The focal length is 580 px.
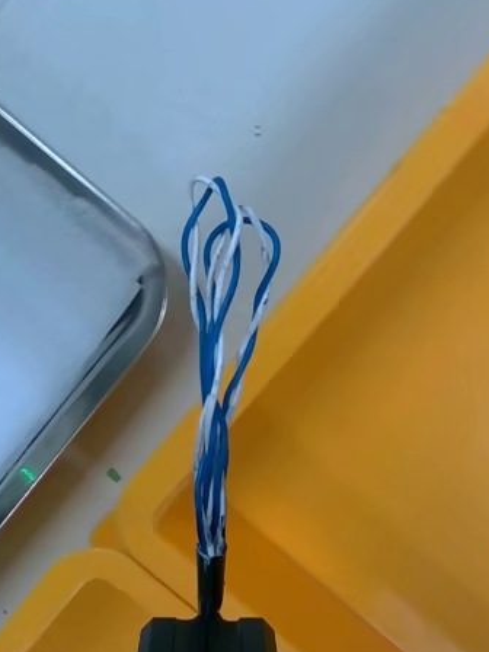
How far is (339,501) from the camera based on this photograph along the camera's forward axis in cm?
28.9

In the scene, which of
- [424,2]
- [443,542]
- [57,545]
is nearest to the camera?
[424,2]

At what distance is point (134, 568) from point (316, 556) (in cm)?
10.4

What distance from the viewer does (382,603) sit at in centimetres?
29.2

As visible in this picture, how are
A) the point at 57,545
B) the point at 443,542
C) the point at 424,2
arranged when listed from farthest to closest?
the point at 57,545, the point at 443,542, the point at 424,2

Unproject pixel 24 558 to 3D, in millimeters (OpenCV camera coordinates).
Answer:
(-125, 132, 311)

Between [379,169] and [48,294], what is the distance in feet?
0.565

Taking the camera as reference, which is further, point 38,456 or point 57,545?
point 57,545

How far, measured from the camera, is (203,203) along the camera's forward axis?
281 mm

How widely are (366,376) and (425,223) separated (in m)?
0.077

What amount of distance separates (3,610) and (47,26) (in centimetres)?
31.7

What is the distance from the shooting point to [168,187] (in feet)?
0.932

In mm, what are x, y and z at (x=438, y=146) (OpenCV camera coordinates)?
(71, -65, 217)

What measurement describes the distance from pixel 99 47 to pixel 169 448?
0.642ft

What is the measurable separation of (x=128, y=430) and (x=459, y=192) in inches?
7.85

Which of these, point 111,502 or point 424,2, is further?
point 111,502

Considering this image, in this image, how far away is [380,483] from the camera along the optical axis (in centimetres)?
28.7

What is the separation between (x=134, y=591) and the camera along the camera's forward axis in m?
0.235

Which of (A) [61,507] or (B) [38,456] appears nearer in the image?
(B) [38,456]

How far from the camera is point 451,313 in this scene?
27.8 cm

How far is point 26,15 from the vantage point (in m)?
0.281

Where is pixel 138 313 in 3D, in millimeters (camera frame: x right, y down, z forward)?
(-52, -6, 279)

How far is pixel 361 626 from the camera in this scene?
0.289m
